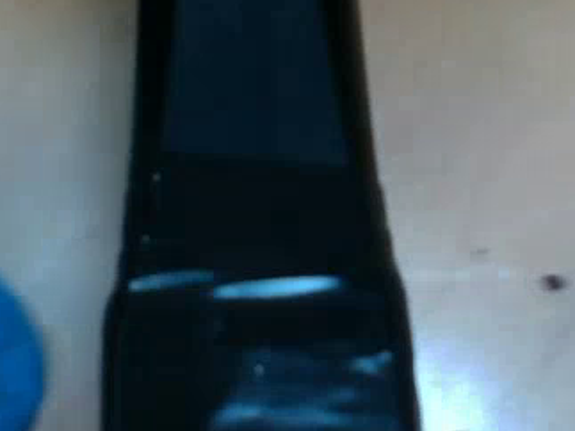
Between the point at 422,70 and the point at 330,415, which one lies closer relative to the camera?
the point at 330,415

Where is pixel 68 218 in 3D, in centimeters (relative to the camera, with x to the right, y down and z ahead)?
(-4.6, 0.0, 22.4)

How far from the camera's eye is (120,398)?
0.086 meters

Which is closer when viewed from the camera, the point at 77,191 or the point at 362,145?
the point at 362,145

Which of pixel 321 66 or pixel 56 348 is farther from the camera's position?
pixel 56 348

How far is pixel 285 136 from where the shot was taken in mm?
96

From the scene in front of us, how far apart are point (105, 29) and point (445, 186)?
8.1 centimetres

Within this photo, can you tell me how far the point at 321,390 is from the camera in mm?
88

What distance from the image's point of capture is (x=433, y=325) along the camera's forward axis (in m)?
0.219

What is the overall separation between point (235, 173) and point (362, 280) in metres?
0.014

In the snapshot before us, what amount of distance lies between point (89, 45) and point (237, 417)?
163mm

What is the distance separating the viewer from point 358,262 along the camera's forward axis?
3.63 inches

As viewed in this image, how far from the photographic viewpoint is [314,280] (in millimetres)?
91

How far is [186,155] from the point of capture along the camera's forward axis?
95 mm

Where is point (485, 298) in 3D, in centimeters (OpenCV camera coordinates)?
(4.0, 1.7, 22.1)

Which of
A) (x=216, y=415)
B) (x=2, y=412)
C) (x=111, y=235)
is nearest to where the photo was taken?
(x=216, y=415)

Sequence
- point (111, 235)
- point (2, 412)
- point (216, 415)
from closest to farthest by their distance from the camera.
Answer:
point (216, 415)
point (2, 412)
point (111, 235)

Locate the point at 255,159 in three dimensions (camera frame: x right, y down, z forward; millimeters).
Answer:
(-3, -5, 95)

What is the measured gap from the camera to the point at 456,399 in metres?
0.215

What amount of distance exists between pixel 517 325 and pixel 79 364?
8.9 centimetres

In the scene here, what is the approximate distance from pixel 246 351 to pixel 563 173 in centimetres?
15.5

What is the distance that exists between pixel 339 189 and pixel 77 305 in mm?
134

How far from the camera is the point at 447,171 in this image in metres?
0.229
